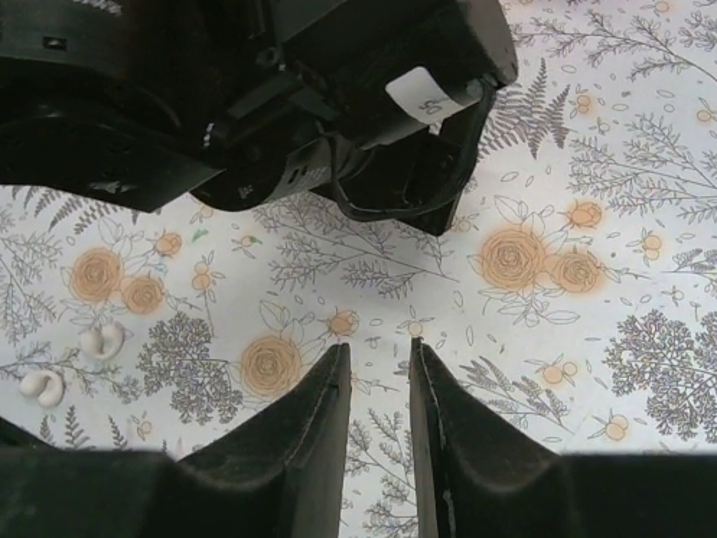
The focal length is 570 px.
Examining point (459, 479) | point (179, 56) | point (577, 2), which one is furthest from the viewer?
point (577, 2)

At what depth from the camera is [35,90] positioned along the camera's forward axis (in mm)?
131

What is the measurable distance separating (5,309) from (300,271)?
220 mm

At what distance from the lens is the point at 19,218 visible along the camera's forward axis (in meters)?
0.43

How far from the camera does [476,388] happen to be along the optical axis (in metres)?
0.34

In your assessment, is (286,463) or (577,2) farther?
(577,2)

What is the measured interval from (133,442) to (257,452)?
333mm

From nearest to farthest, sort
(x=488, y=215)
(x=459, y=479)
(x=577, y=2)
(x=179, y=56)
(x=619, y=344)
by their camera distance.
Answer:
1. (x=459, y=479)
2. (x=179, y=56)
3. (x=619, y=344)
4. (x=488, y=215)
5. (x=577, y=2)

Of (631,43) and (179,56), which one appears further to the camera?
(631,43)

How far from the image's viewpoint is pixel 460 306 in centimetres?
36.1

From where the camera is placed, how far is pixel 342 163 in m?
0.23

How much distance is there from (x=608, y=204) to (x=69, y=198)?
385mm

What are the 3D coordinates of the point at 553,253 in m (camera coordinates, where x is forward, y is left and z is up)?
(0.360, -0.126, 0.010)

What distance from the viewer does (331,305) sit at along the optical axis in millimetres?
376

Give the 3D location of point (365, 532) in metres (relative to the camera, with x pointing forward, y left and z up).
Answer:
(0.333, -0.004, -0.158)

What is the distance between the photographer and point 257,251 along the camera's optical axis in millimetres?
395

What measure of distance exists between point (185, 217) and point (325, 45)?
0.931 feet

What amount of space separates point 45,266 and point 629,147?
41.9 cm

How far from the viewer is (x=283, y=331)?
376 millimetres

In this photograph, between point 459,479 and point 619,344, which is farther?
point 619,344

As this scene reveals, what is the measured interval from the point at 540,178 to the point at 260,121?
257 millimetres

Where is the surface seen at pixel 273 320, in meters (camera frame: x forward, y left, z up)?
(0.379, 0.056, -0.035)

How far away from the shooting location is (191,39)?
0.16 m
